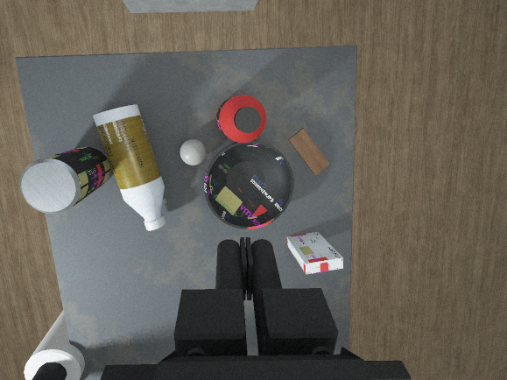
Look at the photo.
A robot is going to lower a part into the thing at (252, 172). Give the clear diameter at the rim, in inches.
5.1 inches
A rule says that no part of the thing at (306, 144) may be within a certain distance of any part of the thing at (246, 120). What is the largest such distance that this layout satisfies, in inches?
2.5 inches
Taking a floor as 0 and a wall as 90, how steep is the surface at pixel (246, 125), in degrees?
0°
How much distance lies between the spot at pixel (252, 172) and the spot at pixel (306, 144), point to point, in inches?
3.9 inches
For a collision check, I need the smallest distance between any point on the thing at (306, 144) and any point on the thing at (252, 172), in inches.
1.4 inches
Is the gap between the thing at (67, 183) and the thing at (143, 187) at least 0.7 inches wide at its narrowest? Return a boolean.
false
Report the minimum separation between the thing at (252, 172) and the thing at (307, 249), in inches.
2.2 inches
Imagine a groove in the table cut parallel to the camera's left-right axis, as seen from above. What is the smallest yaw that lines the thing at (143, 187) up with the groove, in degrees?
76°
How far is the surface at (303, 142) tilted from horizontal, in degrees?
0°
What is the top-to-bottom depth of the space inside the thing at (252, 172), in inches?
1.5 inches
